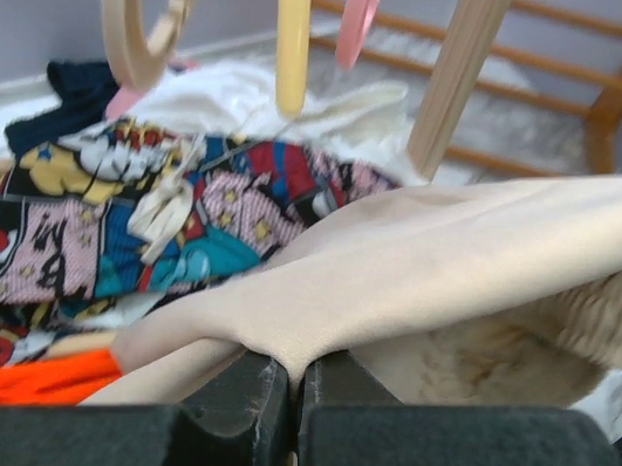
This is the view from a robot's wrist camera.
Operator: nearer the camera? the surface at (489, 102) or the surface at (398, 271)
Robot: the surface at (398, 271)
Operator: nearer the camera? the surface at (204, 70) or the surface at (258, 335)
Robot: the surface at (258, 335)
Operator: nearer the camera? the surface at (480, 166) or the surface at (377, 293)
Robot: the surface at (377, 293)
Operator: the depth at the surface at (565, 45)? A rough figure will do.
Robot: about 71 cm
